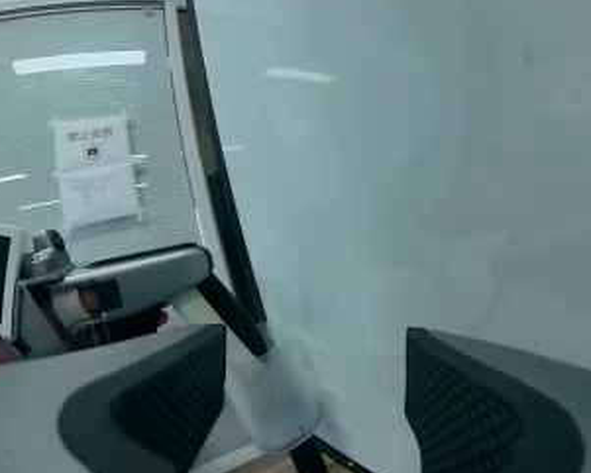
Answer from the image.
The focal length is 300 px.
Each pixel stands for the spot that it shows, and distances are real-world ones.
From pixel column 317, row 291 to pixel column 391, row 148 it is 5.0 inches.
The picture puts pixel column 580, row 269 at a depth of 3.2 inches.
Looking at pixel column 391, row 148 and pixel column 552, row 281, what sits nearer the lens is pixel column 552, row 281.
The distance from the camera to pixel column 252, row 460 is 53.1 inches.
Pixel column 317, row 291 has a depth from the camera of 8.8 inches.
